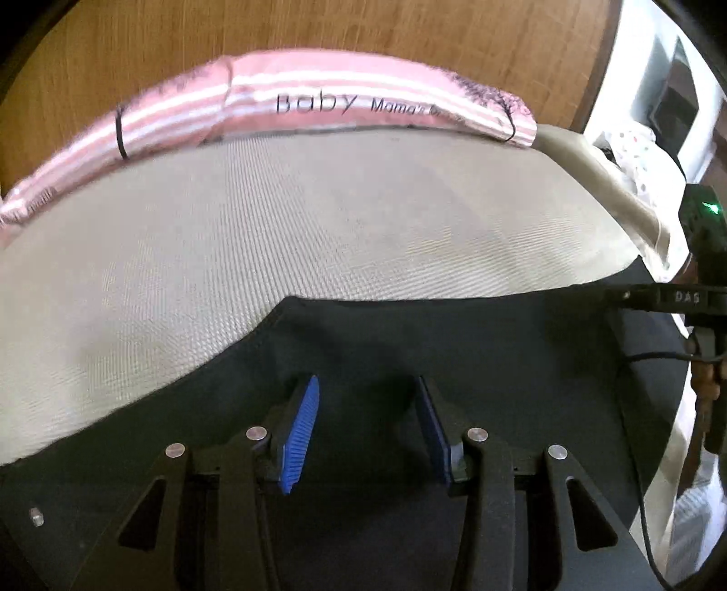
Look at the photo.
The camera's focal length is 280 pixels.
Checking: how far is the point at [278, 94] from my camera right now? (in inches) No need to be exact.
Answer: 9 in.
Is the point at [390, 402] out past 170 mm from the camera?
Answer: No.
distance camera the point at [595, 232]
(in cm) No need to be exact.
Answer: 30 cm.
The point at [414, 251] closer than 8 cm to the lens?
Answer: No.
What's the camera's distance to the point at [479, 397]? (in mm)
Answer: 134 mm.
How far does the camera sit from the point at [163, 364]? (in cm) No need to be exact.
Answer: 12 cm.
